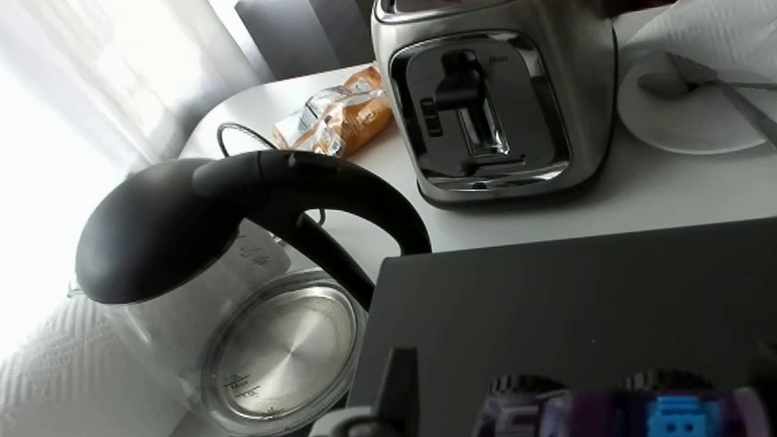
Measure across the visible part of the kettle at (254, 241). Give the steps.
Physical size ≈ 17.0 cm
Opposite edges: (173, 381), (306, 153)
Size in the image = √((306 - 173)² + (381 - 153)²) = 264 px
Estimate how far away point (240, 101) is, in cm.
80.1
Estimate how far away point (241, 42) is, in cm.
88.1
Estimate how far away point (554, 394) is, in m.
0.154
